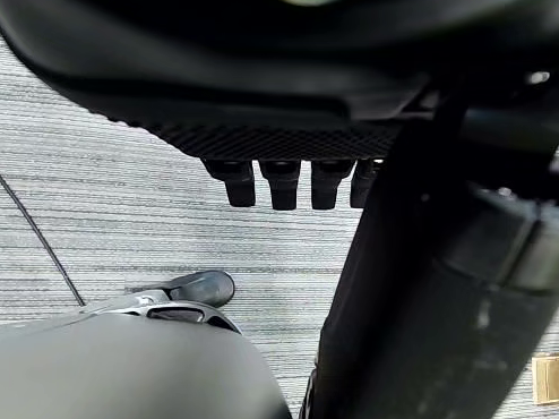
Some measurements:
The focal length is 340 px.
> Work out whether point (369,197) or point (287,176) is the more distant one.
Point (287,176)
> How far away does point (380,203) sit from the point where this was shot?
5.4 cm
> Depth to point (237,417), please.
8.6 cm
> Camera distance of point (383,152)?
8.0 cm
